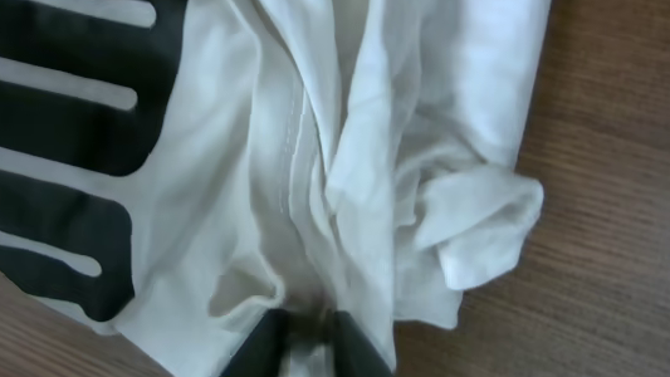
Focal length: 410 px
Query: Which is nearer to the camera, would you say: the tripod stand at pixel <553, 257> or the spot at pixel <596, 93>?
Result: not in frame
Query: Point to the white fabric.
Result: <363, 283>
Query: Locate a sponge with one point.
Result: sponge not found
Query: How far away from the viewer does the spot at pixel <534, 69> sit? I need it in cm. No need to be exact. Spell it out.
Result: fourteen centimetres
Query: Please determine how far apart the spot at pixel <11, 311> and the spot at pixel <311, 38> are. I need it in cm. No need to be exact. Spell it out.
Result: twenty-three centimetres
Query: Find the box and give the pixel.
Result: can't see any box
